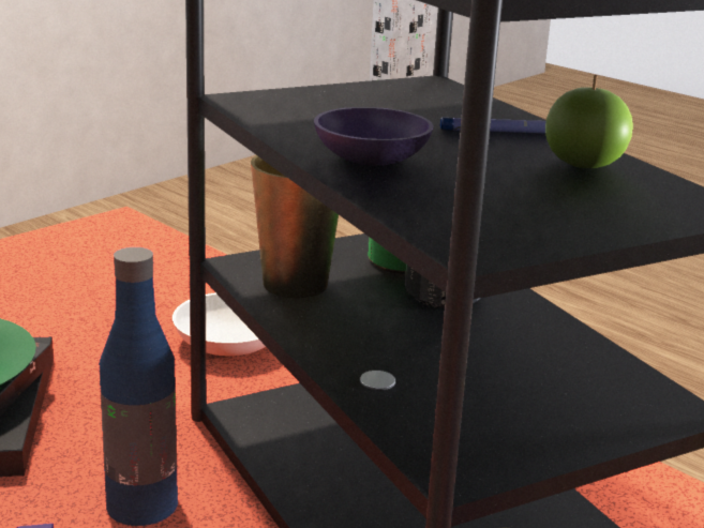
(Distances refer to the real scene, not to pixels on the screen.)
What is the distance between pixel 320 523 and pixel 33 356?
34.8cm

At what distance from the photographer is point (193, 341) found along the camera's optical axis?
3.283ft

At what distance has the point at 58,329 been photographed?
119.7 cm

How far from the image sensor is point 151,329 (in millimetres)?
834

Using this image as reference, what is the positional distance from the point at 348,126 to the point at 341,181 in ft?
0.29

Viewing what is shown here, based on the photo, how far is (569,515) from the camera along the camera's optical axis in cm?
90.1

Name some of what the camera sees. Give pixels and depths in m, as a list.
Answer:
- bottle (138,400): 0.838 m
- coin (377,380): 0.782 m
- bowl (373,129): 0.801 m

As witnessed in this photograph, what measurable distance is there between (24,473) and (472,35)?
0.62 m

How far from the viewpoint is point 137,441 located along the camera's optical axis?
85.2 centimetres

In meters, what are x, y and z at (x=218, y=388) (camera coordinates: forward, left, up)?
(1.094, 0.137, -0.127)

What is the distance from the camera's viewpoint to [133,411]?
84.1 centimetres

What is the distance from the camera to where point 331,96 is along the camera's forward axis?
92.9 cm

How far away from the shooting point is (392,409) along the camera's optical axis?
0.75 meters

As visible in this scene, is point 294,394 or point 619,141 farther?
point 294,394

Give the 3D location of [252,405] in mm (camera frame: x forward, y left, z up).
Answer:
(1040, 97, -137)

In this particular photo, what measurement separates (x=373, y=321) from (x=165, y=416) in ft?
0.60

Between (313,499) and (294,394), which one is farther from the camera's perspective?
(294,394)

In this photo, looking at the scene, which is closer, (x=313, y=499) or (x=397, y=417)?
(x=397, y=417)
